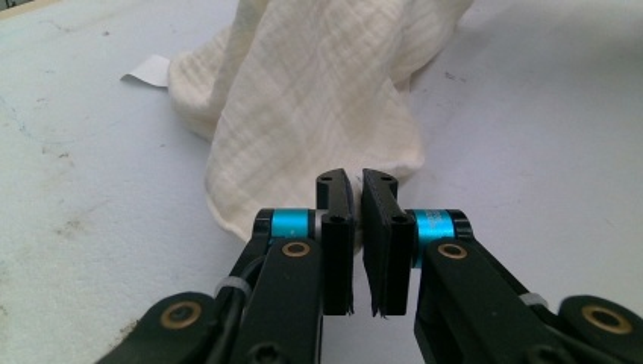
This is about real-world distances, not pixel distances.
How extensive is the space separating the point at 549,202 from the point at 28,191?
11.11 inches

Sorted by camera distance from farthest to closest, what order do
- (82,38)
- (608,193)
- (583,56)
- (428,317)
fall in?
(82,38) → (583,56) → (608,193) → (428,317)

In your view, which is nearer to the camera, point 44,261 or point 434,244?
point 434,244

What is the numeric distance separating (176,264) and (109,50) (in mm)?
210

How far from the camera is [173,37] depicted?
27.6cm

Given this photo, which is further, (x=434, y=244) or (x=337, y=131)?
(x=337, y=131)

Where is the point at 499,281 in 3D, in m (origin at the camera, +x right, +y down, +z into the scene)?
(0.033, 0.018, 0.061)

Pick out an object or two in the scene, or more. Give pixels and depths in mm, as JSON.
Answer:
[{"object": "cloth", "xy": [319, 97], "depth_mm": 165}]

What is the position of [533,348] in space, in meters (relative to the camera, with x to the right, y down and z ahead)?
(0.030, 0.024, 0.047)

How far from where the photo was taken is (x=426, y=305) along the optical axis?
2.81 inches

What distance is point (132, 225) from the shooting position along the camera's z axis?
0.166 metres

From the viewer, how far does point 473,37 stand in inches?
10.70

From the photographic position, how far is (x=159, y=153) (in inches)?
7.69

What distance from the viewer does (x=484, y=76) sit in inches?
9.39

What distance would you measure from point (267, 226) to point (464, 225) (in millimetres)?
49

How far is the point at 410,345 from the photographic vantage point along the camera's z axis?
132mm

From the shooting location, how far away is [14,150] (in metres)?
0.198

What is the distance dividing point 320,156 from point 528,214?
11.1 cm
